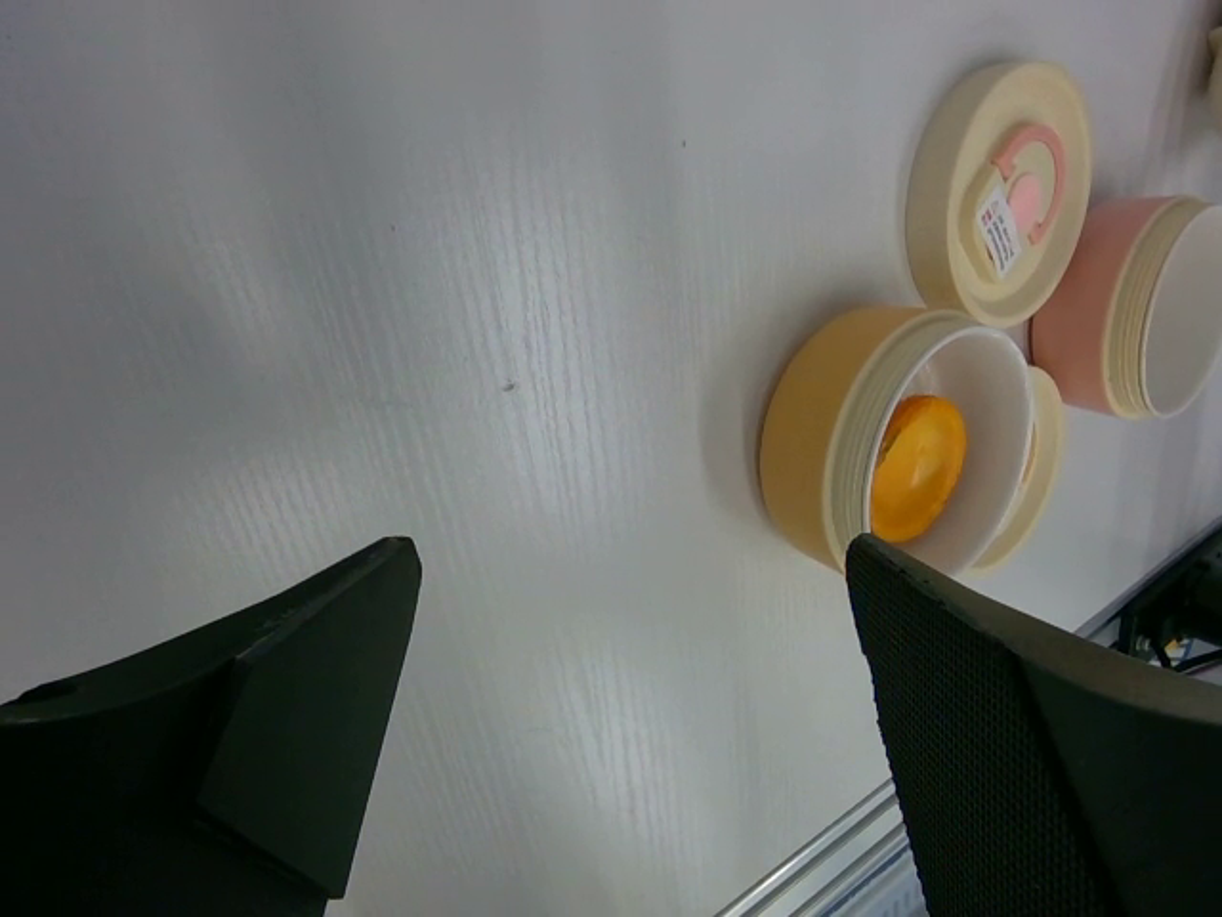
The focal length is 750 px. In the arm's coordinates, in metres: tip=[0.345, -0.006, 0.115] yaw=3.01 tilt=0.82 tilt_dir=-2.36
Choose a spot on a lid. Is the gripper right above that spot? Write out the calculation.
Lid: pixel (1041, 469)
Going straight down, the gripper lands at: (451, 454)
Offset right in the image ≈ 0.337 m
Offset up in the image ≈ -0.056 m
Image right, in the arm's axes = (cos(yaw), sin(yaw)) = (cos(3.01), sin(3.01)) = (-0.991, 0.131)
Image up, in the arm's axes = (-sin(yaw), cos(yaw)) = (-0.131, -0.991)
Move = offset right × image right + offset up × image up = 0.337 × (-0.991, 0.131) + (-0.056) × (-0.131, -0.991) = (-0.327, 0.100) m
Goal = tip + move = (0.345, -0.006) + (-0.327, 0.100) = (0.018, 0.094) m
Distance to move = √((-0.327)² + 0.100²) = 0.342 m
Lined up (within 0.02 m)? 0.342 ≥ 0.02, so no
